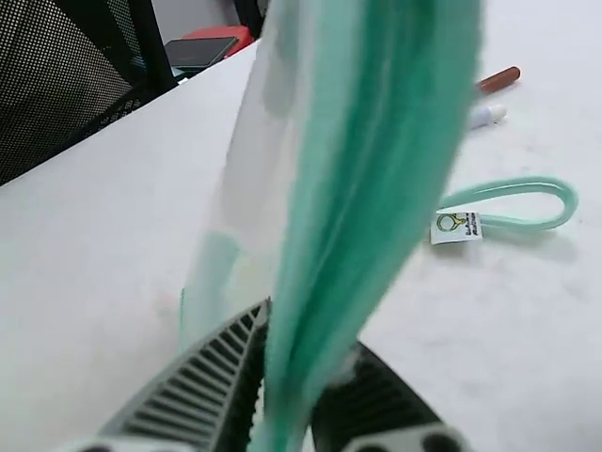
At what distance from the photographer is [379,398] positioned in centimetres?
9.1

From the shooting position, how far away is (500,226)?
26.7 centimetres

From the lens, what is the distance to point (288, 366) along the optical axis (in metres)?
0.102

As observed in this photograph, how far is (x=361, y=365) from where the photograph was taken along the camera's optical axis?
0.101 m

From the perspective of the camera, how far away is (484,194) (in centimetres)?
28.1

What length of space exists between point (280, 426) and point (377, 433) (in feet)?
0.103

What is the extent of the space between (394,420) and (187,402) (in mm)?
42

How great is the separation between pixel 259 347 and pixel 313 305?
0.020 meters

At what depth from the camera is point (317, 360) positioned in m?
0.100

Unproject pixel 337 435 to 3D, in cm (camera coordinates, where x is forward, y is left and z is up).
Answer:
(8.6, -0.7, -4.2)

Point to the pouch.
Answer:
[357,189]

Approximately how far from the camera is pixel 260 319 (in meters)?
0.117

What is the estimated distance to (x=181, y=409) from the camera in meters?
0.085

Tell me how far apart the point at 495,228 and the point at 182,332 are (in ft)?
0.674

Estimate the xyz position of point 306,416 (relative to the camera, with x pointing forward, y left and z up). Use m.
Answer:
(0.104, -0.001, -0.046)
